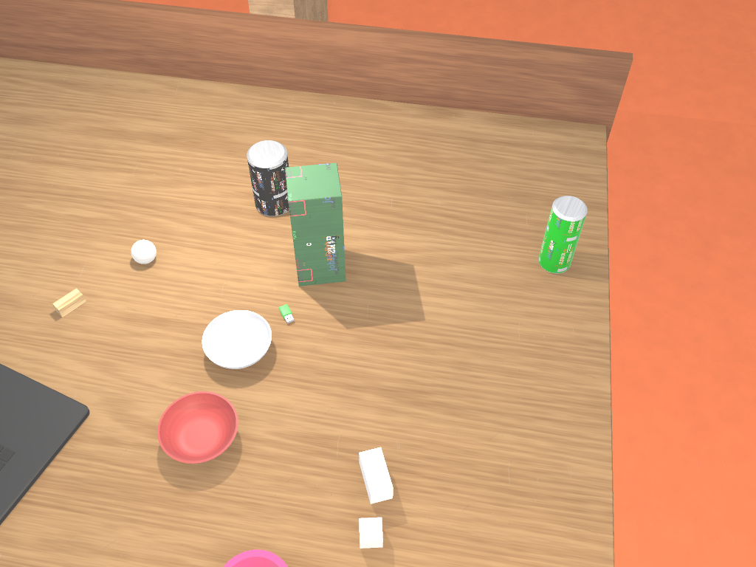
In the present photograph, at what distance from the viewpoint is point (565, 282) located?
1256mm

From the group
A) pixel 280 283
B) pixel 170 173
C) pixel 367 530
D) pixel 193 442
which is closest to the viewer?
pixel 367 530

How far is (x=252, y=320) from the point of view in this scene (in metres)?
1.186

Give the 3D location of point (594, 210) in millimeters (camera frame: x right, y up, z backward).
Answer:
(380, 127, -1355)

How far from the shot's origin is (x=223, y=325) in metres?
1.183

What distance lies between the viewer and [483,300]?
1233 millimetres

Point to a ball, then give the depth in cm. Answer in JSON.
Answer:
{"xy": [143, 252], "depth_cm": 124.7}

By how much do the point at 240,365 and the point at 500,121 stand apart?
2.371 feet

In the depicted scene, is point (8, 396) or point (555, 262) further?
point (555, 262)

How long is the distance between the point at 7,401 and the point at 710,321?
64.24 inches

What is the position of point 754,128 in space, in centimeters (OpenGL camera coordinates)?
(118.4, 48.9, -243.5)

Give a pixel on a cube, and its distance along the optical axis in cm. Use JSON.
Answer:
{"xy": [370, 532], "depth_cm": 97.1}

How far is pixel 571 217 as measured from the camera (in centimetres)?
116.3

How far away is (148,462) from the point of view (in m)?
1.060

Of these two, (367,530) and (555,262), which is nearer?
(367,530)

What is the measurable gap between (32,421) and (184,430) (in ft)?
0.699

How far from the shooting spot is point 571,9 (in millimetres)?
2837

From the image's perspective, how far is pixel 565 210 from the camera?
1.172 metres

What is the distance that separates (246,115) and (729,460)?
1.292 m
